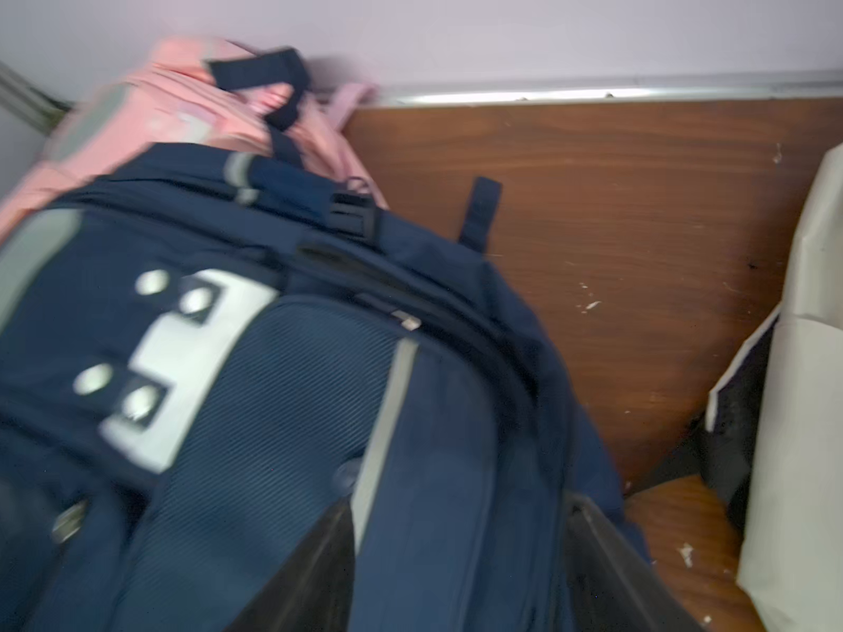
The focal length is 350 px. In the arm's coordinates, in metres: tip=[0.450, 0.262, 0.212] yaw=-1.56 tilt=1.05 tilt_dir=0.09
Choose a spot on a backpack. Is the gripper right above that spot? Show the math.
Backpack: pixel (256, 420)
Spot straight below the gripper: (451, 532)
Offset right in the picture ≈ -0.099 m
Offset up in the picture ≈ 0.046 m
Picture right, in the arm's axes = (cos(yaw), sin(yaw)) = (cos(-1.56), sin(-1.56)) = (0.011, -1.000)
Picture up, in the arm's axes = (-sin(yaw), cos(yaw)) = (1.000, 0.011)
Move = offset right · picture right + offset up · picture up = -0.099 · (0.011, -1.000) + 0.046 · (1.000, 0.011) = (0.045, 0.100) m
Target = tip + move = (0.450, 0.262) + (0.045, 0.100) = (0.495, 0.362) m
Length of the move = √(0.045² + 0.100²) = 0.110 m
Lined up (within 0.02 m)? 0.110 ≥ 0.02, so no
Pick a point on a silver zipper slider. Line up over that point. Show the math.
Silver zipper slider: pixel (411, 323)
Spot straight below the gripper: (451, 532)
Offset right in the picture ≈ -0.018 m
Offset up in the picture ≈ 0.091 m
Picture right, in the arm's axes = (cos(yaw), sin(yaw)) = (cos(-1.56), sin(-1.56)) = (0.011, -1.000)
Picture up, in the arm's axes = (-sin(yaw), cos(yaw)) = (1.000, 0.011)
Move = offset right · picture right + offset up · picture up = -0.018 · (0.011, -1.000) + 0.091 · (1.000, 0.011) = (0.091, 0.019) m
Target = tip + move = (0.450, 0.262) + (0.091, 0.019) = (0.541, 0.281) m
Length of the move = √(0.091² + 0.019²) = 0.093 m
Lined up before the move (within 0.02 m)? 0.093 ≥ 0.02, so no
